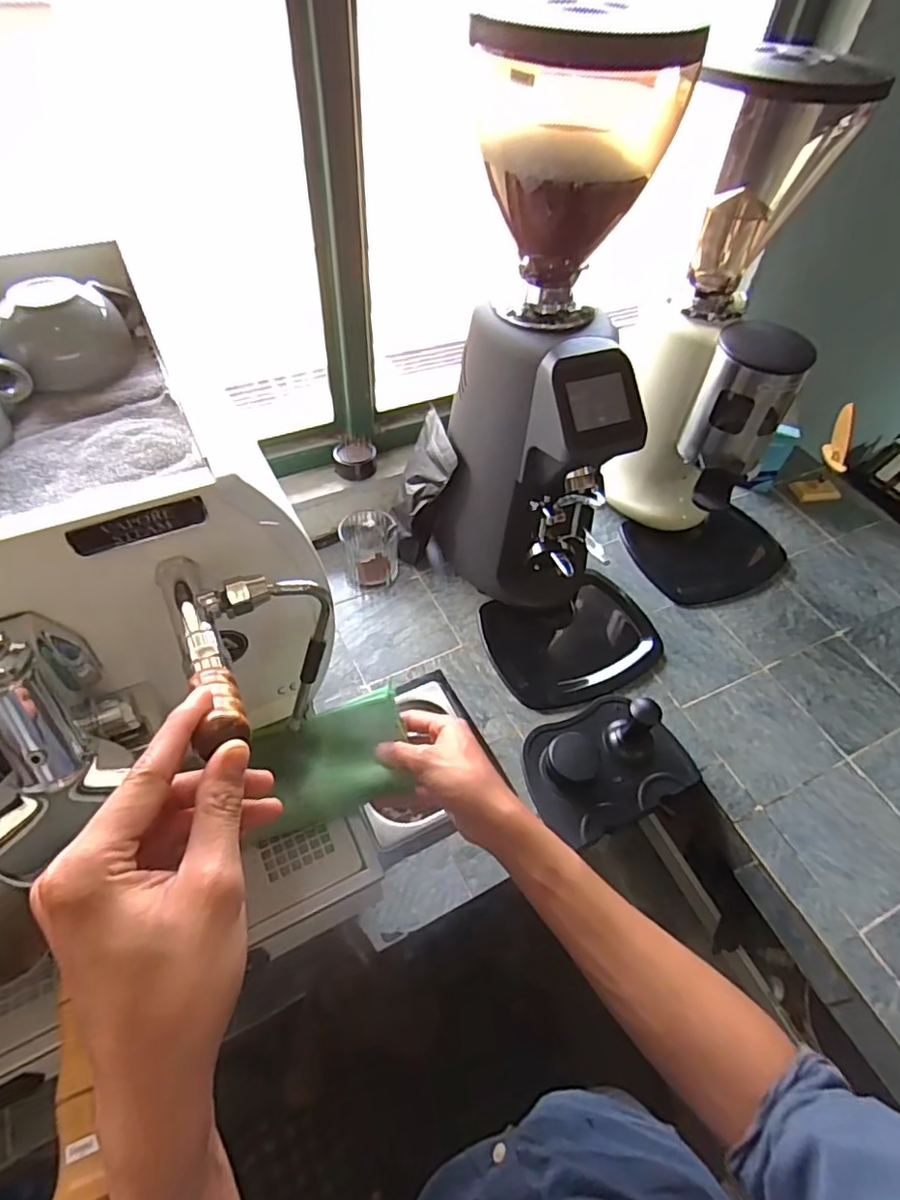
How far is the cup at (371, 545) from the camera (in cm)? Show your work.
Opposite edges: (368, 509), (368, 590)
Real size across the view ≈ 12.2 cm
Apparent size = 590 - 509 = 81 px
Focal length ≈ 600 px
Distance = focal length · real size / apparent size = 600 · 12.2 / 81 = 90.4 cm
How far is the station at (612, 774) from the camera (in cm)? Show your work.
Opposite edges: (533, 806), (672, 733)
Real size across the view ≈ 18.8 cm
Apparent size = √((672 - 533)² + (806 - 733)²) = 157 px
Distance = focal length · real size / apparent size = 600 · 18.8 / 157 = 71.8 cm
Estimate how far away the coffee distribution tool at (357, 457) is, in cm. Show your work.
Opposite edges: (332, 459), (377, 459)
Real size across the view ≈ 6.9 cm
Apparent size = 377 - 332 = 45 px
Distance = focal length · real size / apparent size = 600 · 6.9 / 45 = 92.0 cm
